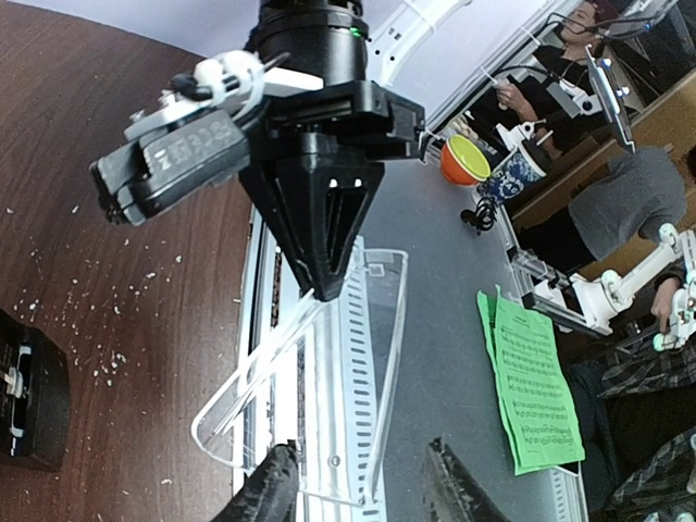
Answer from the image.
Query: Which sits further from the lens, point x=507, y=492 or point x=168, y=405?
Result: Point x=507, y=492.
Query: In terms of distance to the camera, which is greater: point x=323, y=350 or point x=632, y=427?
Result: Point x=632, y=427.
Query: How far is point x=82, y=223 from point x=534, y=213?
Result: 285.5 cm.
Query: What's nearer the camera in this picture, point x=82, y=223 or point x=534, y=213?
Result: Point x=82, y=223.
